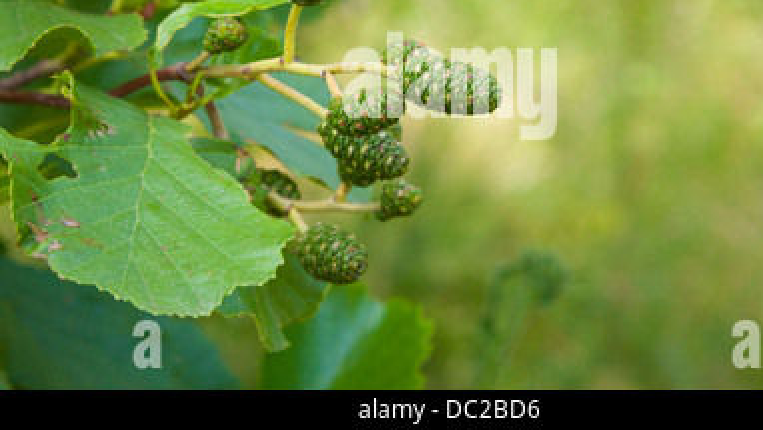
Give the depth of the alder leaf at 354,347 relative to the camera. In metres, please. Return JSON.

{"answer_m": 0.351}

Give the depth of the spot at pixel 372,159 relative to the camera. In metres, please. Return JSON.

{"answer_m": 0.238}

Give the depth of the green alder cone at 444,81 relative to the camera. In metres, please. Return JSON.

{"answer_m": 0.226}

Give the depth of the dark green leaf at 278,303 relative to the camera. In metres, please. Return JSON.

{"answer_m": 0.258}

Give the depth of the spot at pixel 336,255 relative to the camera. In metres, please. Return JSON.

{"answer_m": 0.244}

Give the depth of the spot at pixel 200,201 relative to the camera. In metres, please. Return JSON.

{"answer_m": 0.236}

